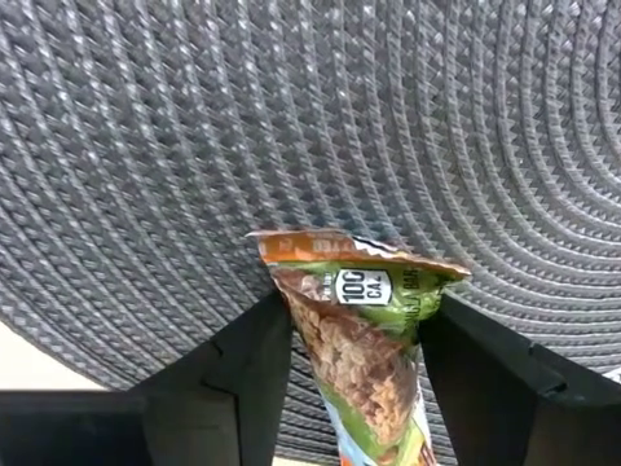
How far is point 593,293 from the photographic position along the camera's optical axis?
12.9 centimetres

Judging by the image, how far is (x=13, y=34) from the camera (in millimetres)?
73

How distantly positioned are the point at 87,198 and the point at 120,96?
0.023 meters

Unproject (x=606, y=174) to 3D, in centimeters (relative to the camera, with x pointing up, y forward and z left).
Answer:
(1.5, 10.6, -7.7)

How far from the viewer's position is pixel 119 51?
3.01 inches

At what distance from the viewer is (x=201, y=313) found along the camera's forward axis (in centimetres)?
10.8

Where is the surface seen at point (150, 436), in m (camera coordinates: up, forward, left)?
(-0.017, 0.034, 0.013)

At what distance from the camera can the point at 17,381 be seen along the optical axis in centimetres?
11.0

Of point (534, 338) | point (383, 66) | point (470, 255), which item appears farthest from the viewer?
point (534, 338)

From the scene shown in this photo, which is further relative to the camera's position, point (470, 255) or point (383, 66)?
point (470, 255)

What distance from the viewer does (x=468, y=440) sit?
0.076 metres

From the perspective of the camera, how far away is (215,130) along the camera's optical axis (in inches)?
3.37

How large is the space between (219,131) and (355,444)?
7.9 centimetres

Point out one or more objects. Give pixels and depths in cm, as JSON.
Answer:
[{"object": "brown-orange-green granola bar", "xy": [360, 324], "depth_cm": 9.0}]

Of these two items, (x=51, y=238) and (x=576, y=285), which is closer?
(x=51, y=238)

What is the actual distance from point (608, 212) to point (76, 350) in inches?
5.71

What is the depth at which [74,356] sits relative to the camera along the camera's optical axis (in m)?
0.108

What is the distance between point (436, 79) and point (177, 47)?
5.2cm
